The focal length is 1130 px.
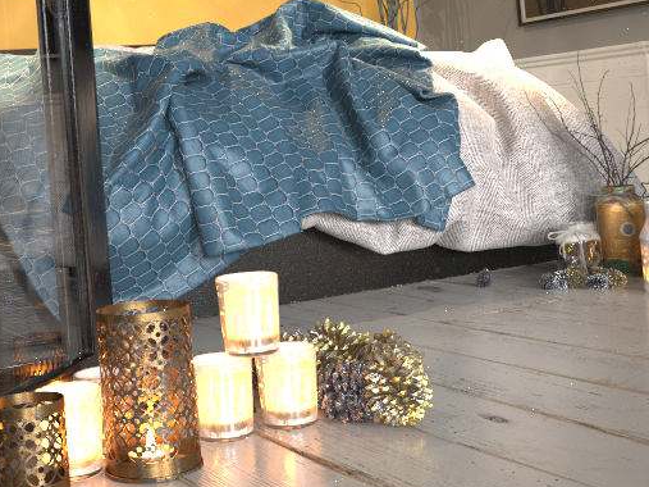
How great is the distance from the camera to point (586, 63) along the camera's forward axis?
14.6 feet

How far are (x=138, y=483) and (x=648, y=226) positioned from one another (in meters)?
1.37

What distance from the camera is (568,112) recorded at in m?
2.92

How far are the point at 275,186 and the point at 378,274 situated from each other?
422 millimetres

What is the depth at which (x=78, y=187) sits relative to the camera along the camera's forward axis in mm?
1647

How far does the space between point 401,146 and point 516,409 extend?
3.44 ft

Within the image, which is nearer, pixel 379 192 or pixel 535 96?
pixel 379 192

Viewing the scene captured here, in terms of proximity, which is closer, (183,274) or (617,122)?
(183,274)

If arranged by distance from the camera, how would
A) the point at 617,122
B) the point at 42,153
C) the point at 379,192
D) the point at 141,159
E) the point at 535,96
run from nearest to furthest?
1. the point at 42,153
2. the point at 141,159
3. the point at 379,192
4. the point at 535,96
5. the point at 617,122

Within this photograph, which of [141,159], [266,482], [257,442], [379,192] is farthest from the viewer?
[379,192]

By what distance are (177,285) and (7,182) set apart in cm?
85

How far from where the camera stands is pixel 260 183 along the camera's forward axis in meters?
2.30

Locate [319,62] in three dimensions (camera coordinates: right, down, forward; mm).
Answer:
(-10, -420, 2618)

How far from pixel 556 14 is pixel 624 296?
245 centimetres

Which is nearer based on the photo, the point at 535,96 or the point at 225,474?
the point at 225,474

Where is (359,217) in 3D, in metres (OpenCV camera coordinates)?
(0.07, -0.06, 2.42)

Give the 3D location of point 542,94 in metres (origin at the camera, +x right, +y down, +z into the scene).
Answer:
(0.53, -0.37, 2.83)

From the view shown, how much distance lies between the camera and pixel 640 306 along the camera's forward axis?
2.20 m

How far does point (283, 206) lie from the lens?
7.50 ft

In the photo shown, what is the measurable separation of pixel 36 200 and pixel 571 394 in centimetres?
76

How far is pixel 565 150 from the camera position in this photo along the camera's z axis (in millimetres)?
2722

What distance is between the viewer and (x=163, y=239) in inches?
86.6

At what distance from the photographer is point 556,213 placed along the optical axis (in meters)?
2.65
